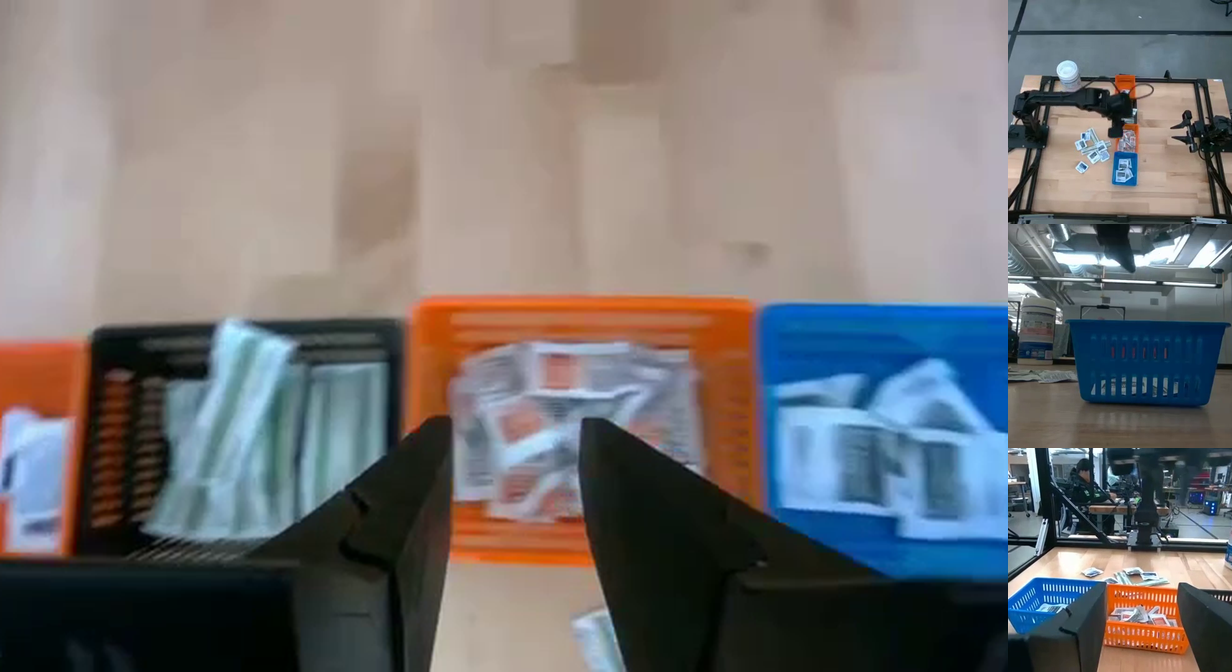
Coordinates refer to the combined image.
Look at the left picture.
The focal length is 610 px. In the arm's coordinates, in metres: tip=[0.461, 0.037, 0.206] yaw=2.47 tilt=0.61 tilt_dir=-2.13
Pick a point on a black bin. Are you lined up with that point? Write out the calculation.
Black bin: pixel (114, 449)
Going straight down, the gripper lands at: (511, 483)
Error right in the picture: about -0.187 m
Error up in the picture: about 0.016 m
Picture right, in the arm's axes = (cos(yaw), sin(yaw)) = (cos(2.47), sin(2.47)) = (-0.783, 0.622)
Picture up, in the arm's axes = (-sin(yaw), cos(yaw)) = (-0.622, -0.783)
Move = error right * picture right + error up * picture up = -0.187 * (-0.783, 0.622) + 0.016 * (-0.622, -0.783) = (0.136, -0.129) m
Target = tip + move = (0.461, 0.037) + (0.136, -0.129) = (0.597, -0.092) m
Length of the move = sqrt(0.136^2 + (-0.129)^2) = 0.187 m
Lined up (within 0.02 m)? 0.187 >= 0.02, so no
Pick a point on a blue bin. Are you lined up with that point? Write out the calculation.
Blue bin: pixel (898, 439)
Going straight down, the gripper lands at: (511, 483)
Error right in the picture: about 0.182 m
Error up in the picture: about 0.017 m
Picture right, in the arm's axes = (cos(yaw), sin(yaw)) = (cos(2.47), sin(2.47)) = (-0.783, 0.622)
Picture up, in the arm's axes = (-sin(yaw), cos(yaw)) = (-0.622, -0.783)
Move = error right * picture right + error up * picture up = 0.182 * (-0.783, 0.622) + 0.017 * (-0.622, -0.783) = (-0.153, 0.100) m
Target = tip + move = (0.461, 0.037) + (-0.153, 0.100) = (0.308, 0.137) m
Length of the move = sqrt((-0.153)^2 + 0.100^2) = 0.183 m
Lined up (within 0.02 m)? 0.183 >= 0.02, so no
